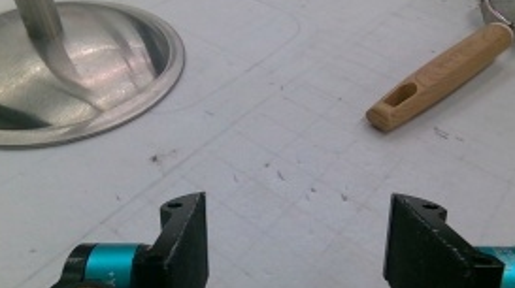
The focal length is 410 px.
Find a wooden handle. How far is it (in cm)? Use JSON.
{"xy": [470, 55], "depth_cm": 23.0}
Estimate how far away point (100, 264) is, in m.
0.071
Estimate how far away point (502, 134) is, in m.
0.217
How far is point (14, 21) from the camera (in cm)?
25.1
